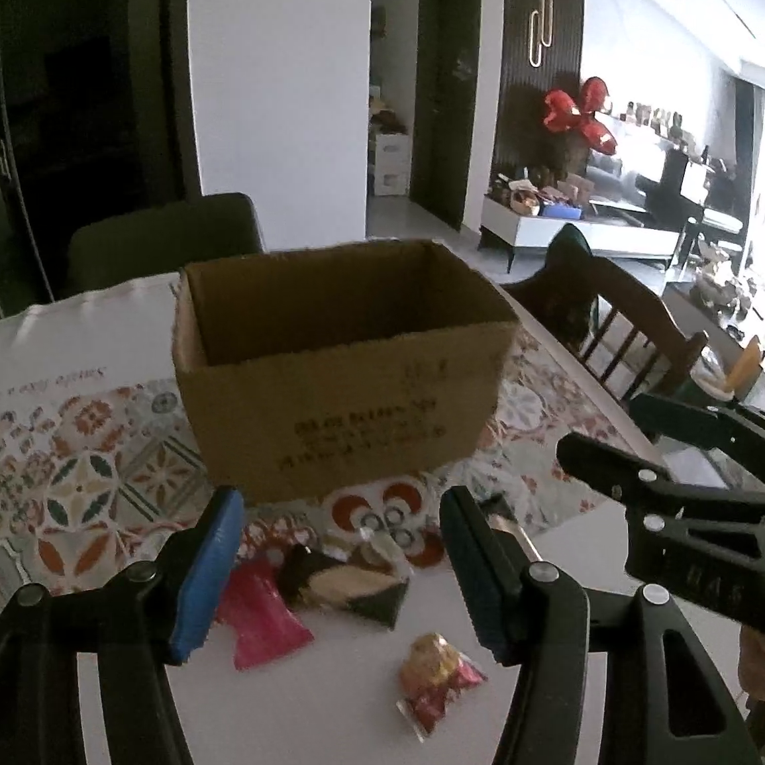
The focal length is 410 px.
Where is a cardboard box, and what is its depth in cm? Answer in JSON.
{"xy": [330, 368], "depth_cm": 23.7}
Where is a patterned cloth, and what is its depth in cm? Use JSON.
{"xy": [61, 494], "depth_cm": 31.6}
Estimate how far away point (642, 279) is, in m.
2.416
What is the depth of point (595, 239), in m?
2.215
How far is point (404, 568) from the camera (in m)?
0.277
